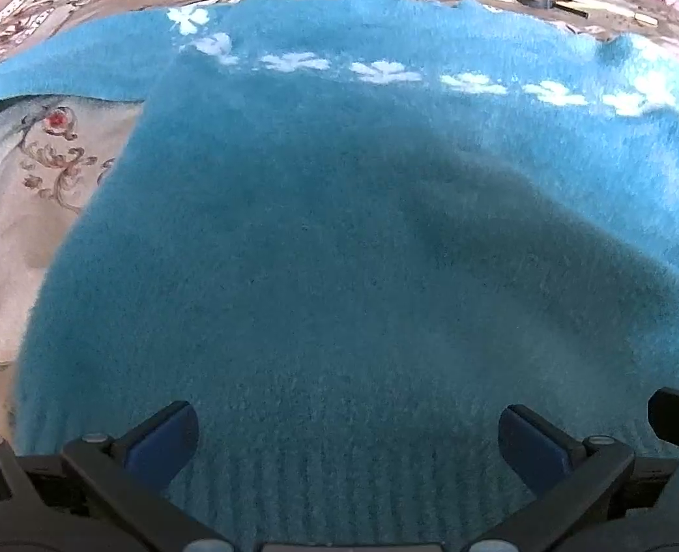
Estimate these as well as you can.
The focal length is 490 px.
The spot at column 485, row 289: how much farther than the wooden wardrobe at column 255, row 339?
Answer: I don't see the wooden wardrobe anywhere in the frame.
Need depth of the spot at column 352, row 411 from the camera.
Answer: Roughly 0.17 m.
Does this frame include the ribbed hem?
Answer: Yes
